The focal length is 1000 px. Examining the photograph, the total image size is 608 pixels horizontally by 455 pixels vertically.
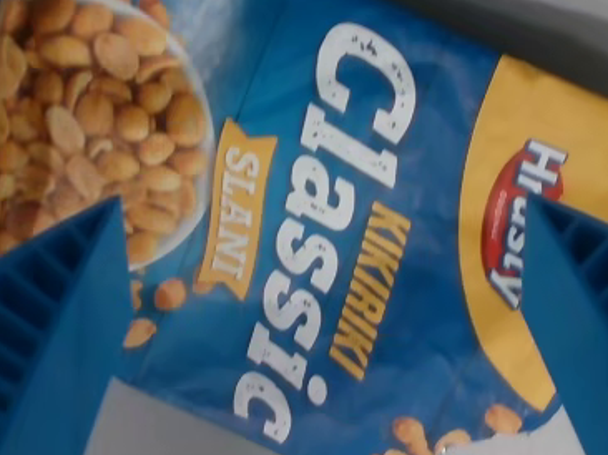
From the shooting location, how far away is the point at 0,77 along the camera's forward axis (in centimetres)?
26.7

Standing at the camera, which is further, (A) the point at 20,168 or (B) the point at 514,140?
(A) the point at 20,168

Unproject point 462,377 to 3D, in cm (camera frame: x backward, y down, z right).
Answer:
(-28.7, 4.3, 4.5)

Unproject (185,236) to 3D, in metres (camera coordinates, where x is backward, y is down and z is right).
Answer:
(-0.295, 0.003, -0.035)

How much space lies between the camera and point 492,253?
10.90 inches

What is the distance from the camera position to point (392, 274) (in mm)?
287

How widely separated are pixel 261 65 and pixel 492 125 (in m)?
0.064

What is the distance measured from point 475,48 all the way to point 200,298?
110mm

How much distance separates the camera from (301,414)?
0.994 feet

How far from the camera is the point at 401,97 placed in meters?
0.267

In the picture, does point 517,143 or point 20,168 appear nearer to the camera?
point 517,143

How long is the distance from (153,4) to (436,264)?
105mm

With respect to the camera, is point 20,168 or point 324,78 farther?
point 20,168

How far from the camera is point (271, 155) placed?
0.277 metres

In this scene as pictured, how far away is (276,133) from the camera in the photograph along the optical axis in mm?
274

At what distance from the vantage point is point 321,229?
0.286 m

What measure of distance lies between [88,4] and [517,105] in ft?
0.381

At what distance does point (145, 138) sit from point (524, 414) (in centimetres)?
13.3

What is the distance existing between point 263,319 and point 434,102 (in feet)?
0.276

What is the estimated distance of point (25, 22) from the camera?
0.269 metres

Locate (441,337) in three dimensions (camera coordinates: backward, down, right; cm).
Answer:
(-28.6, 3.2, 3.9)
